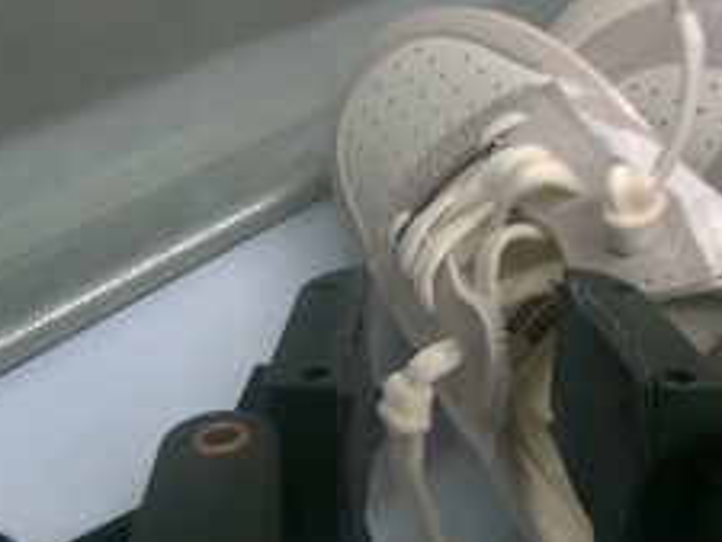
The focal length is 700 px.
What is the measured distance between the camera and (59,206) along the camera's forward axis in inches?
8.04

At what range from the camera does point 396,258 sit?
5.04 inches

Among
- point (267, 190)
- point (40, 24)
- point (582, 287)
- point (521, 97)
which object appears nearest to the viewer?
point (582, 287)

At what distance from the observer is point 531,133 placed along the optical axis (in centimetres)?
12.9

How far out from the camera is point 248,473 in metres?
0.067

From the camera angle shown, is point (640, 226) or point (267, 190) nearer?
point (640, 226)

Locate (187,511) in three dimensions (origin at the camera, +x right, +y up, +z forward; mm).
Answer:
(-15, -21, 61)

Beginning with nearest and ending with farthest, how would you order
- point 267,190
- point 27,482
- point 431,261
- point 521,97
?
point 431,261 → point 521,97 → point 27,482 → point 267,190

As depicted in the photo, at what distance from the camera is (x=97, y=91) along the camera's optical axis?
23.7 centimetres

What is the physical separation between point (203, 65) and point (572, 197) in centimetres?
17.7

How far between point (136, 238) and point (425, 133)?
0.296ft

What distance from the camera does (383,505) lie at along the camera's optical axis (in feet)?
0.514

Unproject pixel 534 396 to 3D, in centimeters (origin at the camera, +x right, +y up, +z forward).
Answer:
(2.8, -2.0, 11.1)

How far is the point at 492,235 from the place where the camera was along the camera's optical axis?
10.7 centimetres

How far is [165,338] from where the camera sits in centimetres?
18.3

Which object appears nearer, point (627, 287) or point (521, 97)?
point (627, 287)

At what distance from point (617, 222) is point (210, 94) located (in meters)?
0.174

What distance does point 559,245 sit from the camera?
4.21 inches

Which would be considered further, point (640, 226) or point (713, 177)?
point (713, 177)

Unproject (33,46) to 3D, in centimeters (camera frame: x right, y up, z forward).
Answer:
(-11.2, 7.7, 25.0)

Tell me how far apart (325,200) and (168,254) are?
0.050m

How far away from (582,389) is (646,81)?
0.112 meters

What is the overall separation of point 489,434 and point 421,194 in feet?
0.162
